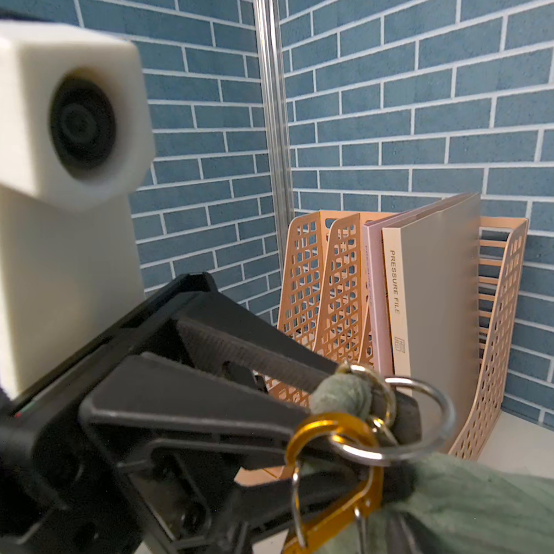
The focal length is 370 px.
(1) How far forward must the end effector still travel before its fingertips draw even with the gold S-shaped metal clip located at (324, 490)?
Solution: 0.6 centimeters
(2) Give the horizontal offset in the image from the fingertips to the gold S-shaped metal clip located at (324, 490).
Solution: 0.3 centimeters to the right
